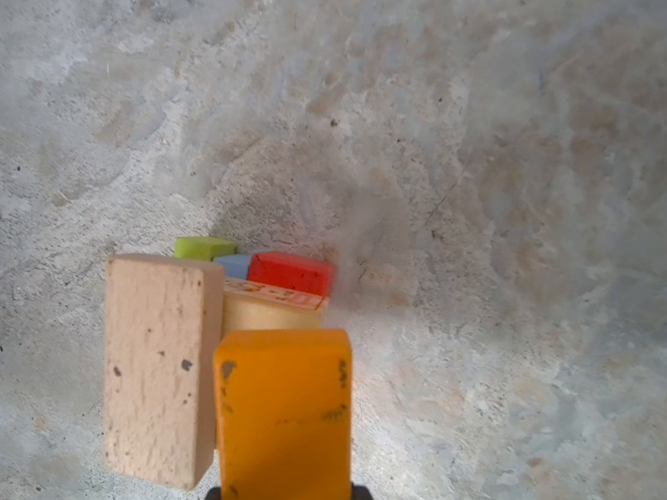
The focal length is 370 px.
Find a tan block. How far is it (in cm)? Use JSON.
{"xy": [162, 293], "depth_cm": 9.8}
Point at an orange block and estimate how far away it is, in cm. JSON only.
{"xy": [282, 373], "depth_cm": 7.7}
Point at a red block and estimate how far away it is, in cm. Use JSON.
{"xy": [285, 270], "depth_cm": 13.7}
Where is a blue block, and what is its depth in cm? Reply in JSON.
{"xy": [237, 263], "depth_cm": 14.1}
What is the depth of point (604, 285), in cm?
14.1
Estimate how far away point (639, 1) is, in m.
0.13
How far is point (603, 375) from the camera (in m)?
0.14
